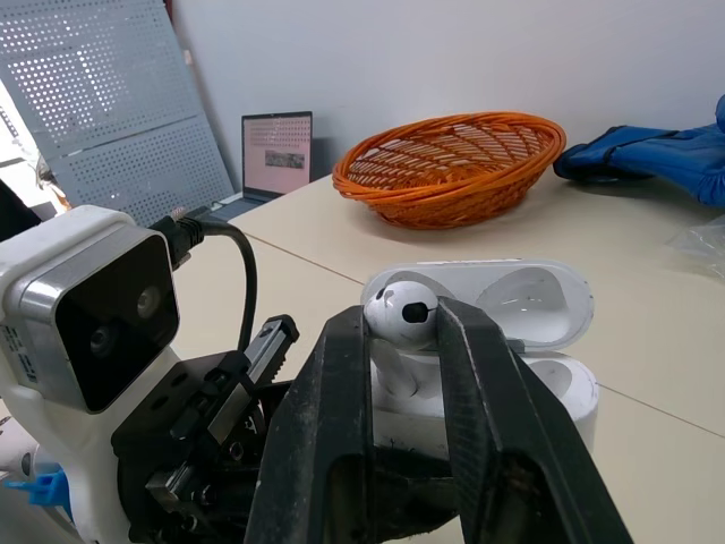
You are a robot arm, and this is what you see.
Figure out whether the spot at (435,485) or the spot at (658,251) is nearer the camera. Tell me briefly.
Going with the spot at (435,485).
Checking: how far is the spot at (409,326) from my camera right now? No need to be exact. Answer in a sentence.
It's roughly 0.09 m from the lens.
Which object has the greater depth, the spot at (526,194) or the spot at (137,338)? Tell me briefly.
The spot at (526,194), by depth.
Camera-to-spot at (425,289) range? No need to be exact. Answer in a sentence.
The depth is 0.10 m.
